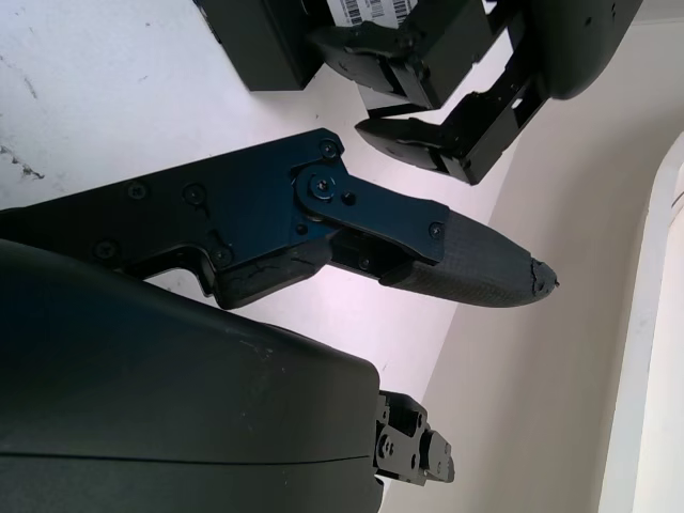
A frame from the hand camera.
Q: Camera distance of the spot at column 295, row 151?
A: The depth is 8.6 cm.
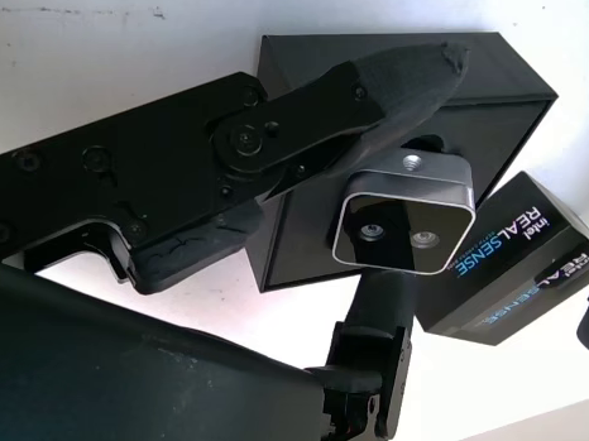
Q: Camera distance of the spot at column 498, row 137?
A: The depth is 16.5 cm.
